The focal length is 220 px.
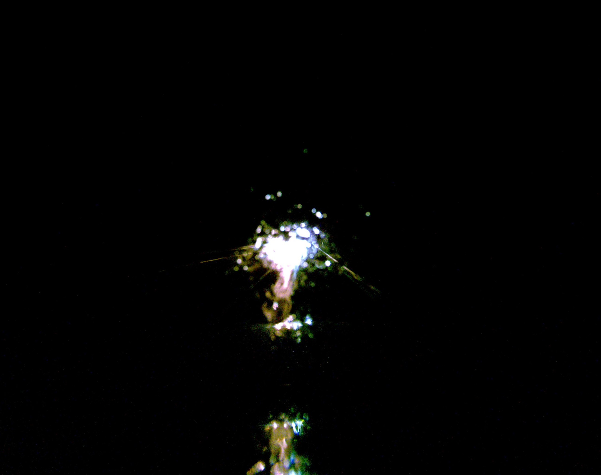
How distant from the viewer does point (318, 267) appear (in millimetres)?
57579

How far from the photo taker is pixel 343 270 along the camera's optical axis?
34.6ft

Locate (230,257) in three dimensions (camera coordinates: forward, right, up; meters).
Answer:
(20.80, -6.89, -1.91)

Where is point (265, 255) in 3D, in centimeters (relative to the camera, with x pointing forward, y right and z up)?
(3527, -614, -302)

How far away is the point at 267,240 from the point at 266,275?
106 ft

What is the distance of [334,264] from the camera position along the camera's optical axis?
13.3m

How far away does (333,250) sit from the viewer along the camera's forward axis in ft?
73.2

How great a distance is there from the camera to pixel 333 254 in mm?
19136

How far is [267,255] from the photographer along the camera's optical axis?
116ft

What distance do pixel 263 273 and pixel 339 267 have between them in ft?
13.1

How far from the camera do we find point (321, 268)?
57.6 meters

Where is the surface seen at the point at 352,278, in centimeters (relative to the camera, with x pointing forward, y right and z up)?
(847, 180, -158)

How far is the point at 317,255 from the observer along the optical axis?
57.9m

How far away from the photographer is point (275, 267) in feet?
40.3
